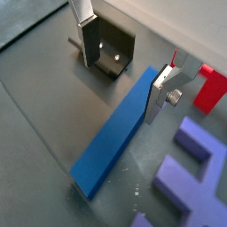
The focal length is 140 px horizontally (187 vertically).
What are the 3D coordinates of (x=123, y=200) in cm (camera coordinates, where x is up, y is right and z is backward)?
(-9.6, 1.9, -20.4)

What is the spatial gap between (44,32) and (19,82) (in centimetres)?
13.6

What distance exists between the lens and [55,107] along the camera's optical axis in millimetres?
272

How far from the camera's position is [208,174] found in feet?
0.615

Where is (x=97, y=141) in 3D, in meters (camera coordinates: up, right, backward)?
(-0.031, -0.019, -0.204)

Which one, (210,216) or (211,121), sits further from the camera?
(211,121)

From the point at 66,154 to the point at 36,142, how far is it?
0.050 m

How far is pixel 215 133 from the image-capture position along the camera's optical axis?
243mm

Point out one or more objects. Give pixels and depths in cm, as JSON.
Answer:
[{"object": "dark fixture", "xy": [111, 49], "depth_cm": 32.9}]

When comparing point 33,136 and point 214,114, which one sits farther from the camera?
point 214,114

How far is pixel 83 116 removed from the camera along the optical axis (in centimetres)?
26.3

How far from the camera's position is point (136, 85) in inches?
9.59

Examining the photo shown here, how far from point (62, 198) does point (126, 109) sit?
0.439ft

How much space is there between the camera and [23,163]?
0.624 feet

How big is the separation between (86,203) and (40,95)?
18.9 centimetres

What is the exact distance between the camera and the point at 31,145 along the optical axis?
21.8 centimetres

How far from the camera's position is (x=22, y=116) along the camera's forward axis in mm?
252

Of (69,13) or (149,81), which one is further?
(69,13)
